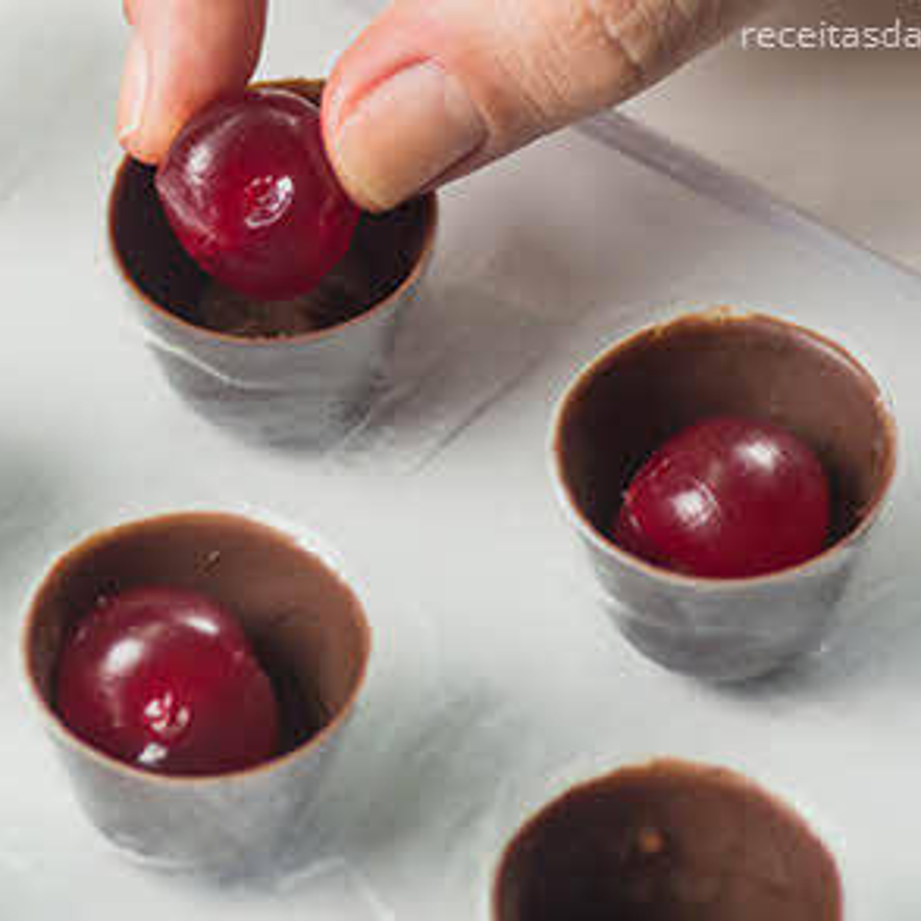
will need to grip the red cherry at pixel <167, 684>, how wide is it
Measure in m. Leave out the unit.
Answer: 0.021
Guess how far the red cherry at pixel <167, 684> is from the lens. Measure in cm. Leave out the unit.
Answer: 35.1
